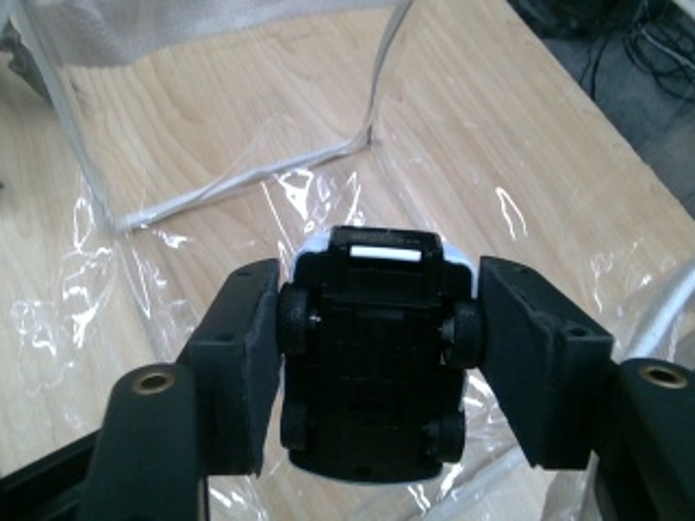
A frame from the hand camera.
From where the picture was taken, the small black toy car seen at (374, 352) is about 97 millimetres away.
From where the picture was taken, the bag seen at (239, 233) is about 314 millimetres away.
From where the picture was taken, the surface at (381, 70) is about 293 millimetres away.
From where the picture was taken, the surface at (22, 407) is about 247 millimetres away.
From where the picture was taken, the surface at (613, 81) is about 1509 millimetres away.
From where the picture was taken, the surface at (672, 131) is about 1454 millimetres away.
